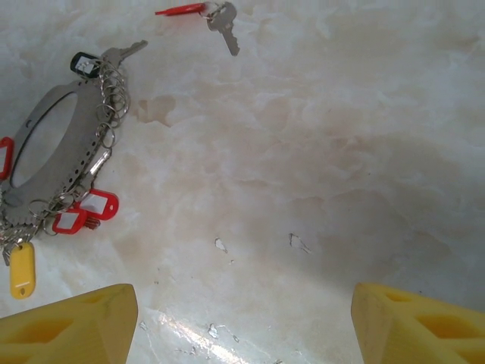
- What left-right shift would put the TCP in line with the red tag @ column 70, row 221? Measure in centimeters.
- Left: 14.5 centimeters
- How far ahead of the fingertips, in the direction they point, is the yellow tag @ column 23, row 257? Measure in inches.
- 5.6 inches
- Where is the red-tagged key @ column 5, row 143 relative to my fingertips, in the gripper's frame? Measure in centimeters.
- Left: 25.2 centimeters, down: 2.4 centimeters, forward: 23.4 centimeters
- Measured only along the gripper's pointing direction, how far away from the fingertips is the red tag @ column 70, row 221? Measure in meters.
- 0.142 meters
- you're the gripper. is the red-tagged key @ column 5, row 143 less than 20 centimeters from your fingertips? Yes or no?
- No
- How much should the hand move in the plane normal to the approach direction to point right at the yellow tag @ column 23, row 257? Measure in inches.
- Left: 7.8 inches, down: 4.0 inches
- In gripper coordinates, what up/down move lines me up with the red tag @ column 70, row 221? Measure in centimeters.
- Down: 6.3 centimeters
